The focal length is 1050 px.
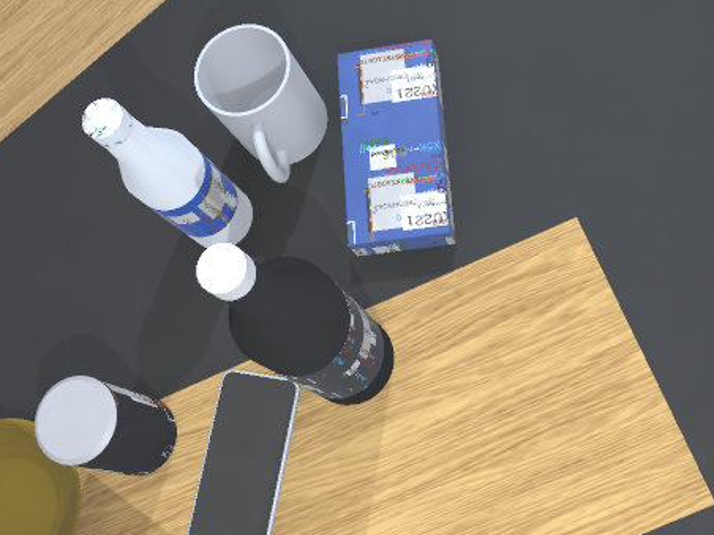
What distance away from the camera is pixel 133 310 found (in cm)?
94.2

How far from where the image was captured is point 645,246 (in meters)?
0.848

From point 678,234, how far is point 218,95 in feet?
1.319

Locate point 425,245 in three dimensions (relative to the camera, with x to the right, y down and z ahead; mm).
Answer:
(58, -19, 885)

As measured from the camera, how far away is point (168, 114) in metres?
0.985

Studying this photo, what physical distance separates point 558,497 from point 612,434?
64mm

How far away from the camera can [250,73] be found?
0.928m

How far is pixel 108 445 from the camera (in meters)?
0.789

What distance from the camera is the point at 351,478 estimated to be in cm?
85.7

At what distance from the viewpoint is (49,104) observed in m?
1.019

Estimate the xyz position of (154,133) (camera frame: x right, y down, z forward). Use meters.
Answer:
(-0.150, -0.100, 0.779)

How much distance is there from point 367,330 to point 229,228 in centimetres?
18.7

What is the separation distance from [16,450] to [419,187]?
41.4 cm

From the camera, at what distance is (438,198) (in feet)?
2.836
